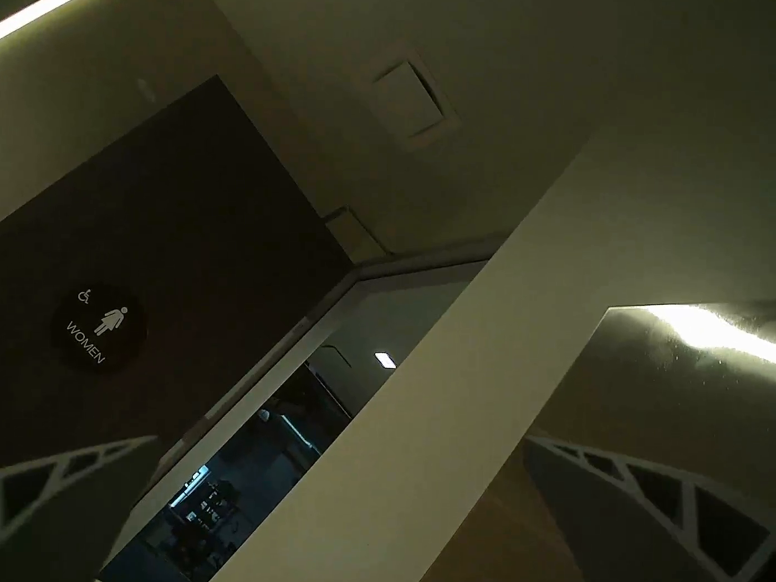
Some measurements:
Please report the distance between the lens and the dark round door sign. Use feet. I'd estimate 5.5 feet.
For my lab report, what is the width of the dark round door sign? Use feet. About 1.0 feet across.
